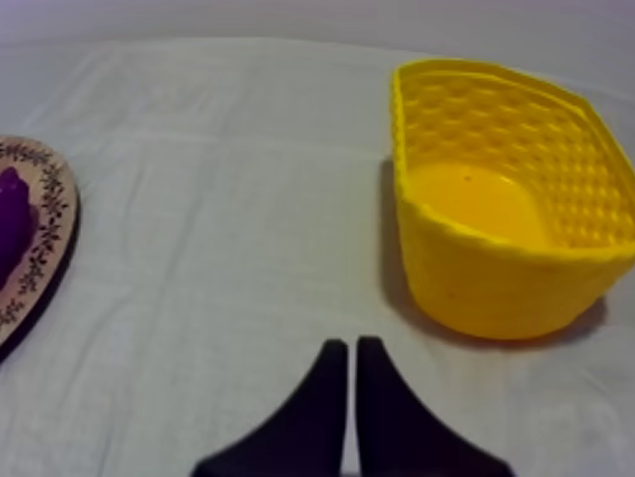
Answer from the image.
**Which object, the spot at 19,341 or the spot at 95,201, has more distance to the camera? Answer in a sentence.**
When the spot at 19,341 and the spot at 95,201 are compared by camera distance, the farther is the spot at 95,201.

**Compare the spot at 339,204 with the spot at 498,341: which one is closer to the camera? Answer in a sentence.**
Of the spot at 339,204 and the spot at 498,341, the shallower in depth is the spot at 498,341.

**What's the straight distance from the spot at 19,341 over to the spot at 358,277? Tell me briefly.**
Straight-line distance, the spot at 19,341 to the spot at 358,277: 23.9cm.

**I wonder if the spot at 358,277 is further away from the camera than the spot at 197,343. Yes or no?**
Yes.

